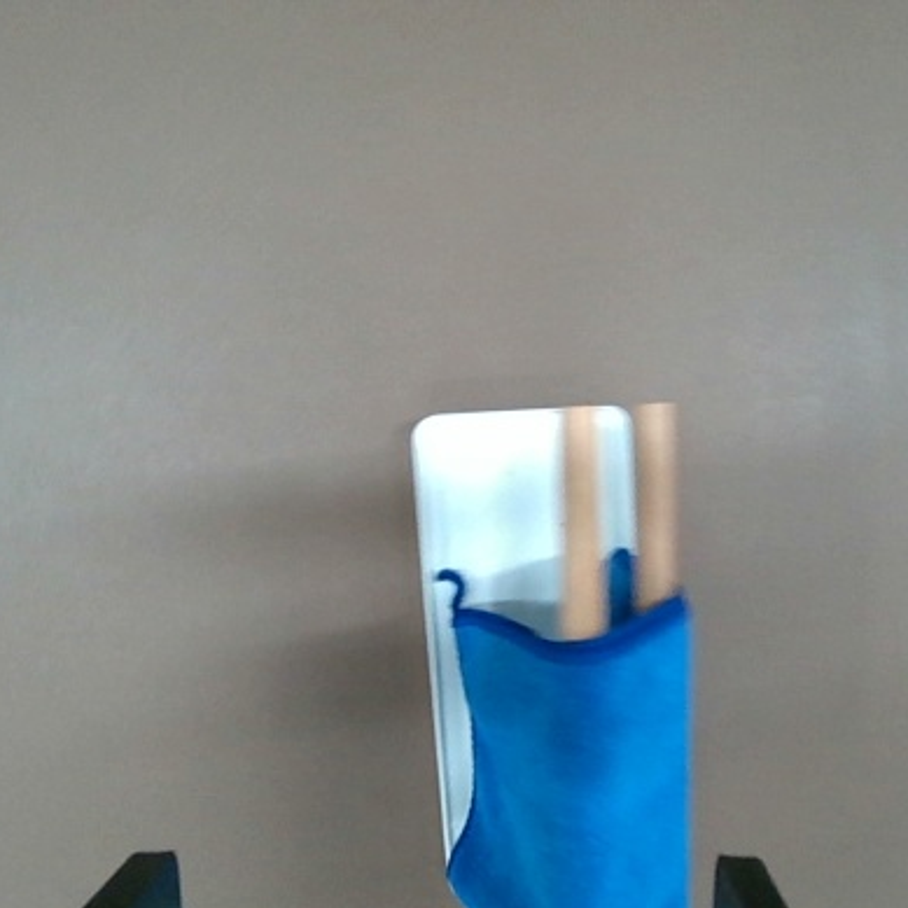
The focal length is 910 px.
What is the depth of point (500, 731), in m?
0.367
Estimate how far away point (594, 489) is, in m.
0.315
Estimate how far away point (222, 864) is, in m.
0.431
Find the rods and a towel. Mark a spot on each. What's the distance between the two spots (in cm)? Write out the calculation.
Rods: at (657, 491), depth ≈ 36.0 cm
Towel: at (577, 806), depth ≈ 34.1 cm
Gap in the image plane ≈ 12.5 cm
Depth gap = 36.0 - 34.1 = 1.9 cm
Distance = √(gap in the image plane² + depth gap²) = √(12.5² + 1.9²) = 12.6 cm
